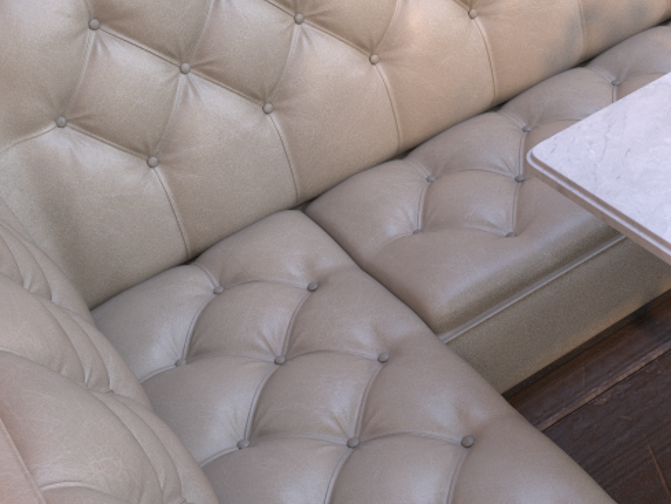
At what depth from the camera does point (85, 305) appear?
6.81 ft

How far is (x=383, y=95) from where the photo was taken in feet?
7.76

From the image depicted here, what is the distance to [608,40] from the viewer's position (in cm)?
258

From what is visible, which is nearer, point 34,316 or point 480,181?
point 34,316

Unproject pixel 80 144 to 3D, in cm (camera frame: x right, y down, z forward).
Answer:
(-44, -19, 214)

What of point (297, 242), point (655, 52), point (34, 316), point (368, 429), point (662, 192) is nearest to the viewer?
point (34, 316)

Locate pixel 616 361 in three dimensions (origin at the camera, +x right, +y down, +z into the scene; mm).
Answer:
(534, 208, 2283)

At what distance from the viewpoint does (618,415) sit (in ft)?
7.16

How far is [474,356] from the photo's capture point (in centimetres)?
211

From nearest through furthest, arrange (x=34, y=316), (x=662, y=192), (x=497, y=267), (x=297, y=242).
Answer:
(x=34, y=316) → (x=662, y=192) → (x=497, y=267) → (x=297, y=242)

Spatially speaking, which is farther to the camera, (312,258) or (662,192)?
(312,258)

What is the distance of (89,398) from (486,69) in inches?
54.8

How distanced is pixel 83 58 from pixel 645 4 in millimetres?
1219

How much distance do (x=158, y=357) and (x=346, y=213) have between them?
17.8 inches

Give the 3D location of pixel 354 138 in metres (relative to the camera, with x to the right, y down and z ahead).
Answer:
(0.04, -0.22, 2.34)

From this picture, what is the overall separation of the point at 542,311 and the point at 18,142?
3.13 feet

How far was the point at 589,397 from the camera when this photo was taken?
223 cm

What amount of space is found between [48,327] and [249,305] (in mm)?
701

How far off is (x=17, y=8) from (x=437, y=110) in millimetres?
833

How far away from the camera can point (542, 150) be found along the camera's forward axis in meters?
1.70

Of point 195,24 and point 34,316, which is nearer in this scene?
point 34,316

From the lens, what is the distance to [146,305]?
2.17m

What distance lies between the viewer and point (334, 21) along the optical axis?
89.6 inches
